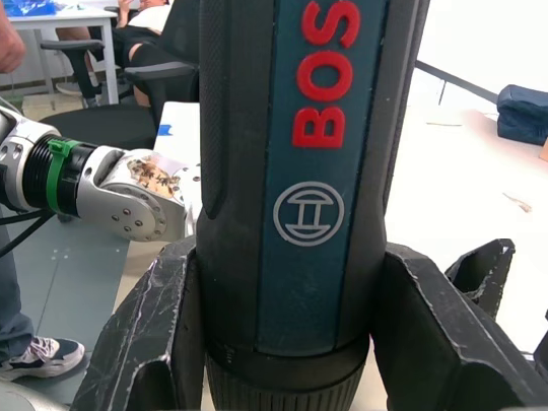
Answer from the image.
What is the distance between the camera and the red label @ (323, 75) (cm)? 5.9 cm
Can you estimate how far the spot at (222, 310) is from the red label @ (323, 75) (cm)? 4.6 cm
distance from the spot at (435, 276) to the spot at (383, 139) (cm)? 2.7 cm
Could you estimate how far the spot at (511, 118) is from the camera (cm)? 62.0 cm
Quick one: the spot at (509, 247) or the spot at (222, 310), which is farther out from the camera? the spot at (509, 247)
